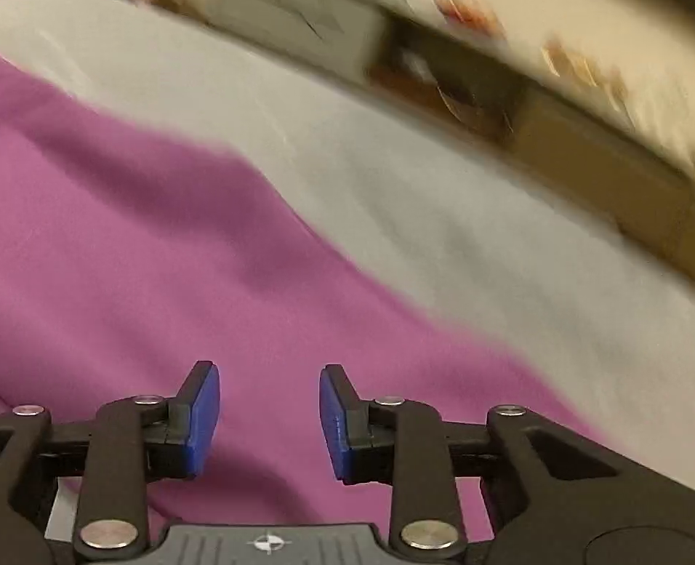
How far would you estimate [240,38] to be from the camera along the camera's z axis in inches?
66.89

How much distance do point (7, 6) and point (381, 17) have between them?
113.6 cm

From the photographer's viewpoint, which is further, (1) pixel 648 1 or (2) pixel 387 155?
(1) pixel 648 1

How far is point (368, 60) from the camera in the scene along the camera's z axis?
1.565m

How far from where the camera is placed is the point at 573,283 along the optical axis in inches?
19.74

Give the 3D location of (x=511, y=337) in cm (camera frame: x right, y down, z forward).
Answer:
(12.7, 4.3, 40.5)

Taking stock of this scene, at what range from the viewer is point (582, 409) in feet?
1.213

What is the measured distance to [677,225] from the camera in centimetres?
135.0

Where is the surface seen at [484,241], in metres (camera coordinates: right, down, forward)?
(0.130, -0.038, 0.502)

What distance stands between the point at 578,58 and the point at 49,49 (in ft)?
5.194

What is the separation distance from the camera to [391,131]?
0.626 meters

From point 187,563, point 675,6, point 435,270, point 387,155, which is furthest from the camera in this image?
point 675,6

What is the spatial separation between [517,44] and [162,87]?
4.869 feet

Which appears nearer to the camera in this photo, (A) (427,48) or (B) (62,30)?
(B) (62,30)

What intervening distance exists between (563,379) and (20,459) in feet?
1.276

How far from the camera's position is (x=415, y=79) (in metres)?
1.634

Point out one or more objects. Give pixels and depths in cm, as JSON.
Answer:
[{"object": "long low sideboard", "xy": [603, 169], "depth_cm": 139.0}]

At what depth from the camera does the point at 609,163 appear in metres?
1.373
